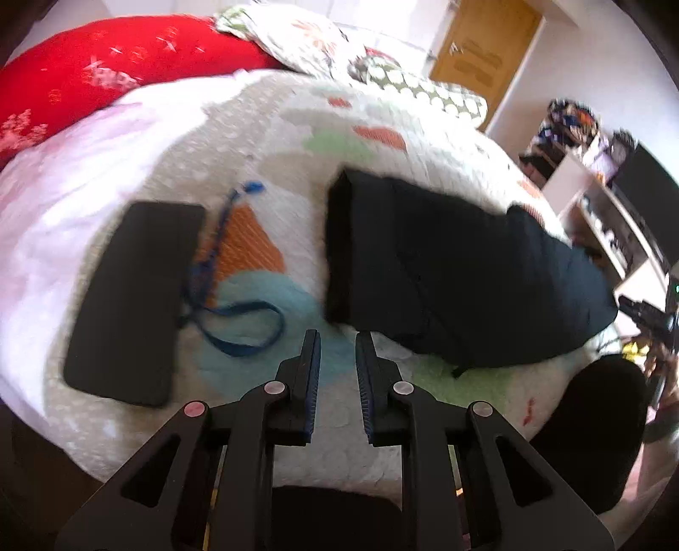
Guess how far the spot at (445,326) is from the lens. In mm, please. 164 mm
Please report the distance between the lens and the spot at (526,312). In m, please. 0.191 m
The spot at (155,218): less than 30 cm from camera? Yes
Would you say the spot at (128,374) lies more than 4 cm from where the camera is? Yes
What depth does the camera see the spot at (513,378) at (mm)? 170 mm
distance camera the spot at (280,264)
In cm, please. 17.8 cm
